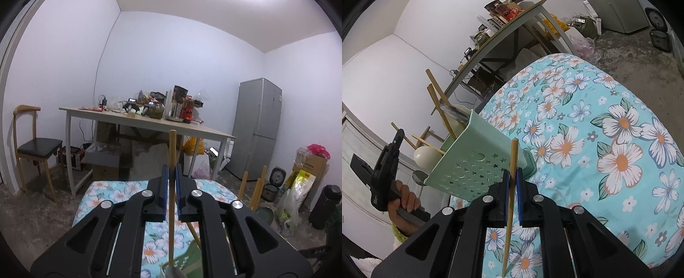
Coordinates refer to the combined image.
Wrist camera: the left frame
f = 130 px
1. Compute the norm of the vector from the wooden chopstick at (x=171, y=192) to the rice cooker at (x=278, y=175).
1.89 m
2. What distance is the spot at (x=128, y=169) from the camera at?
1.11 m
3. What's the distance to the wooden chopstick at (x=171, y=192) from the camera position?
0.11 m
4. What's the distance to the rice cooker at (x=278, y=175) from the camera position?
1.27 m
5. Report the depth value at the grey fridge at (x=256, y=128).
1.63 m
6. Check if the spot at (x=85, y=84) is closer to camera than the spot at (x=167, y=38).
yes
7. please estimate depth for the spot at (x=114, y=135)
1.66 m
8. Along the viewing direction, how far away is the spot at (x=91, y=49)?
1.40 m
